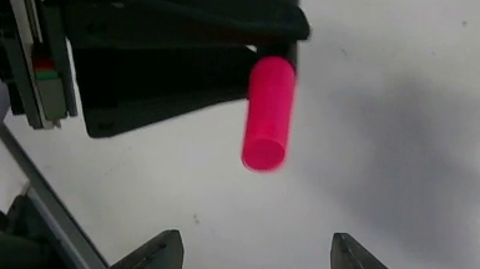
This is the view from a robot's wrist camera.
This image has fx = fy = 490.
Query: Hey, is the hand aimed at the pink highlighter near x=274, y=74 to within about 1.1 centimetres?
Result: no
Query: How much more must the gripper move forward for its fingers to be level with the pink highlighter near x=274, y=74? I need it in centimeters.
Result: 5.0 centimetres
